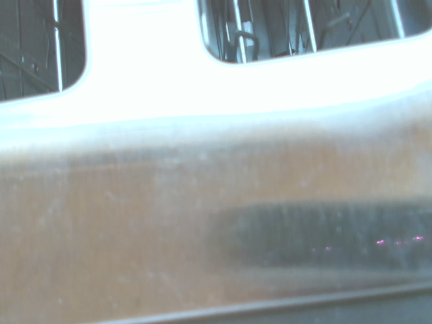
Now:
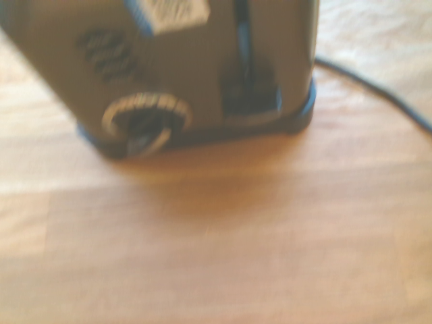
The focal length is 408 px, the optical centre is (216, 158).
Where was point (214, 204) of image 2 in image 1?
out of view
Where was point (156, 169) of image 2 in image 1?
out of view
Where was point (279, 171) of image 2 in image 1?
out of view
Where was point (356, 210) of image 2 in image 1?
out of view
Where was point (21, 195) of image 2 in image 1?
out of view
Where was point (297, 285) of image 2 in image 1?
out of view
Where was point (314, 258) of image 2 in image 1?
out of view
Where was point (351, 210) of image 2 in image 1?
out of view
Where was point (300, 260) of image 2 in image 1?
out of view
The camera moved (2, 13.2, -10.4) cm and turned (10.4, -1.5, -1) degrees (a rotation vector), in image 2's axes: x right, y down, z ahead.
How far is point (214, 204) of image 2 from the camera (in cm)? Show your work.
In image 1: out of view, so can't triangulate
Depth ≈ 28.9 cm
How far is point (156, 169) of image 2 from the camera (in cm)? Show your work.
In image 1: out of view, so can't triangulate
Depth ≈ 30.2 cm
